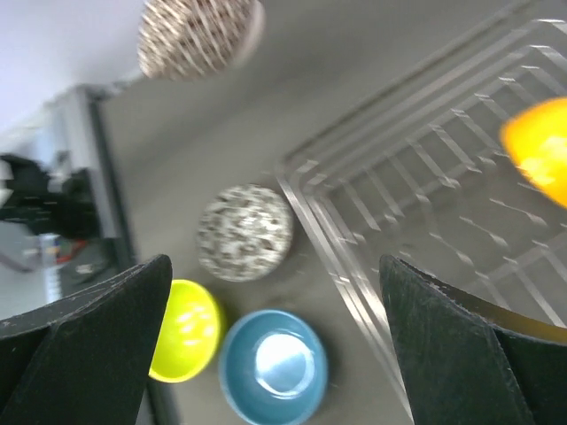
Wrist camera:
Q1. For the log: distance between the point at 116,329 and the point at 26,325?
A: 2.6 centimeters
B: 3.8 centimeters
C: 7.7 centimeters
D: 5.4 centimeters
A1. A

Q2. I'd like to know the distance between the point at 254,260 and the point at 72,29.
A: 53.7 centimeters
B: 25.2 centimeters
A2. A

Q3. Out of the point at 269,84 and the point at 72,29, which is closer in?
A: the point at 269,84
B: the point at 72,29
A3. A

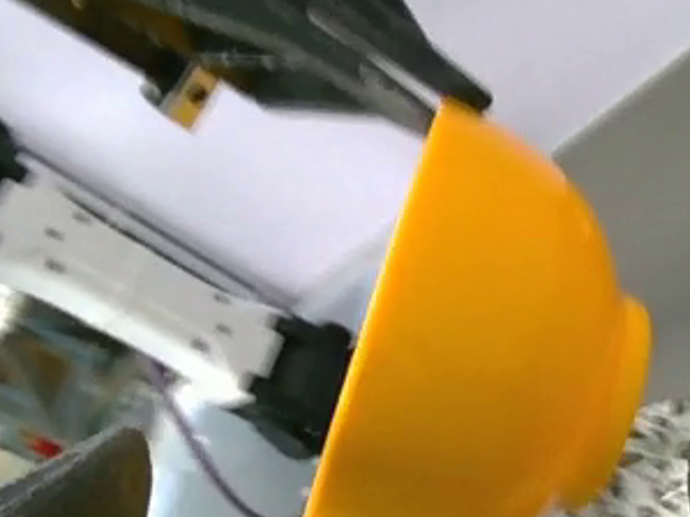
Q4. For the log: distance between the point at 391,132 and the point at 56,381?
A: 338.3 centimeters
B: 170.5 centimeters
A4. A

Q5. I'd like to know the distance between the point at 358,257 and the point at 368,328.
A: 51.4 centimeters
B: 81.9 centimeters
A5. B

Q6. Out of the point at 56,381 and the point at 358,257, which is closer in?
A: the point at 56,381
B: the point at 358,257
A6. B

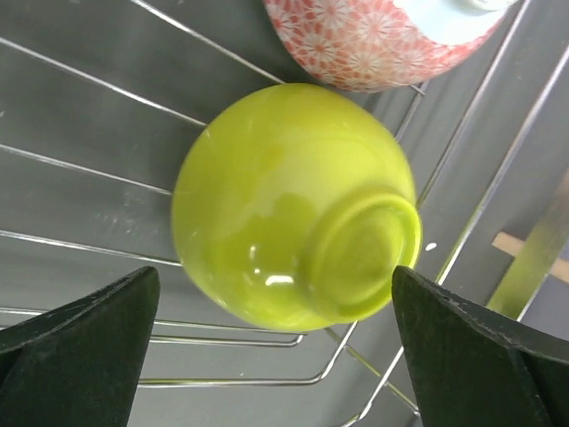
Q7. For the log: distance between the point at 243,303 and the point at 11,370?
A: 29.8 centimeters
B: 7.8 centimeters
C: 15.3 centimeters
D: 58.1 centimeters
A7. B

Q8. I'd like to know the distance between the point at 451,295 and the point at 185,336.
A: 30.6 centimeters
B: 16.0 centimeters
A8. B

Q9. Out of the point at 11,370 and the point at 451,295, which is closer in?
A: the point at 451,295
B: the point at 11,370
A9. B

